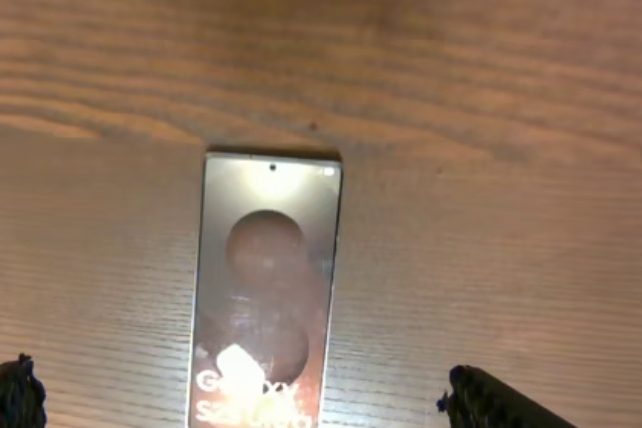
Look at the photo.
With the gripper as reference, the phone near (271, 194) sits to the right.
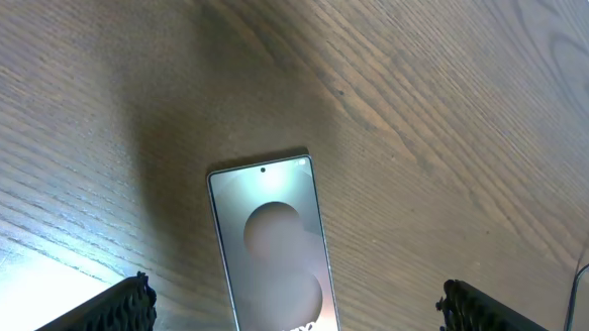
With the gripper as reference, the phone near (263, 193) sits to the left.
